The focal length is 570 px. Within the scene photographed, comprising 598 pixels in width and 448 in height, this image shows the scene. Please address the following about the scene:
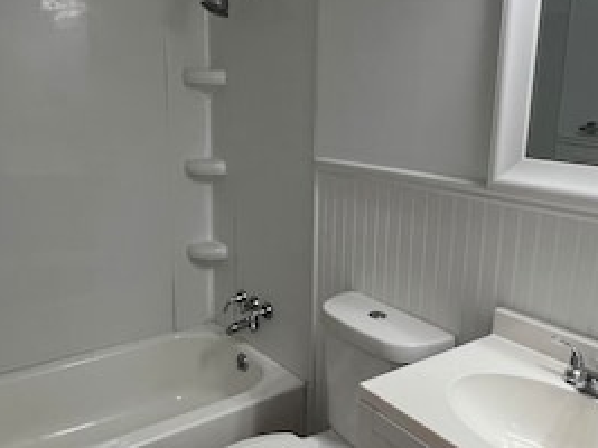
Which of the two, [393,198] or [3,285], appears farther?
[3,285]

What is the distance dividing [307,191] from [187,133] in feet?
2.42

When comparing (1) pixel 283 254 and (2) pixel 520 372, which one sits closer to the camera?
(2) pixel 520 372

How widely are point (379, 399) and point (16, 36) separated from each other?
69.5 inches

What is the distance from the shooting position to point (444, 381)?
3.82ft

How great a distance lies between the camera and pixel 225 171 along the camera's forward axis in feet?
7.91

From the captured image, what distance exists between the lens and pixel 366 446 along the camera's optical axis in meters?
1.16

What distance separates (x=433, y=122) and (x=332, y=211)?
19.9 inches

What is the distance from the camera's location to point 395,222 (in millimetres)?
1638

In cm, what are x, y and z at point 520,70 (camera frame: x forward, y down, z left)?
(125, -34, -50)

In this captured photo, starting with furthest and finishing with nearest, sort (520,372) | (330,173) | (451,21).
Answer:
(330,173), (451,21), (520,372)

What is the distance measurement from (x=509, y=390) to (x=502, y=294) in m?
0.26

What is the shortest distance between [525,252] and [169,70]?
1.64 meters

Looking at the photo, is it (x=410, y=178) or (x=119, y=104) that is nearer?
(x=410, y=178)

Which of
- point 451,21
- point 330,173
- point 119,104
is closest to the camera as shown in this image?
point 451,21

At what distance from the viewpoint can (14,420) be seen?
2172 mm

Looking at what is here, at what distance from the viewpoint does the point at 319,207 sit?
75.9 inches

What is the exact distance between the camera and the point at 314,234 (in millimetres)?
1954

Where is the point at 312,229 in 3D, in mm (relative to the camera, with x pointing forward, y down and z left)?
(1963, 22, -57)

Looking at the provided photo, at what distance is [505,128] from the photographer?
1.28 m

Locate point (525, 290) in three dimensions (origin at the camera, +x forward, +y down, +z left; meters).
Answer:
(1.31, 0.16, -0.54)

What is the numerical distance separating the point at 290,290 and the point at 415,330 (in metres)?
0.70

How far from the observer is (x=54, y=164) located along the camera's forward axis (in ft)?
7.18
